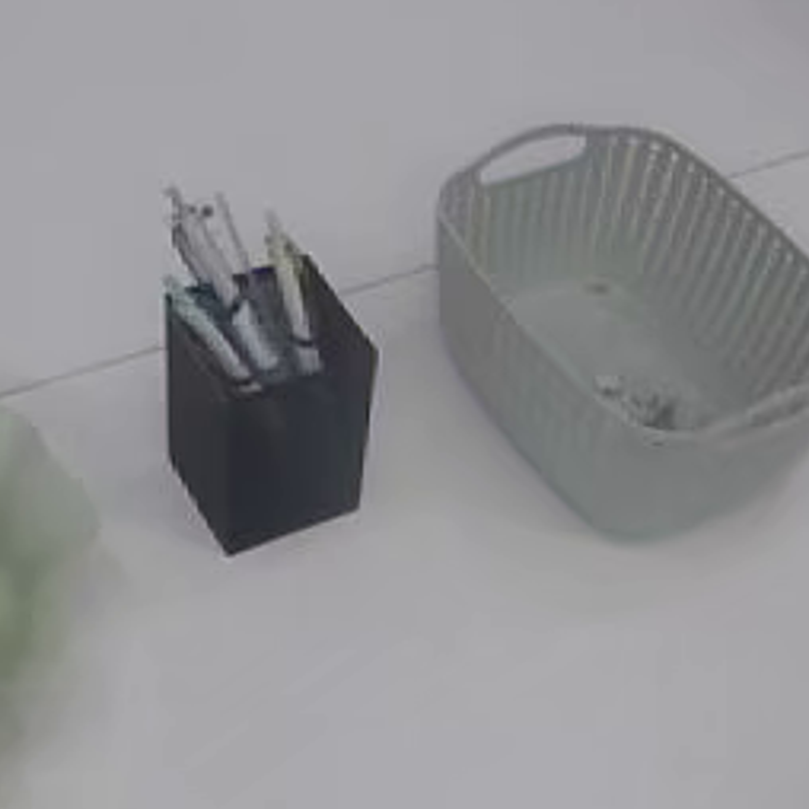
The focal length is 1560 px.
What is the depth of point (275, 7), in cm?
102.1
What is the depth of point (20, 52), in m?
0.97
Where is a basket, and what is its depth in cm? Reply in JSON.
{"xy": [654, 342], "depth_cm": 85.5}
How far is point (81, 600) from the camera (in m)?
0.71
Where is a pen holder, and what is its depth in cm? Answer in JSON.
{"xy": [265, 453], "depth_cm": 69.2}
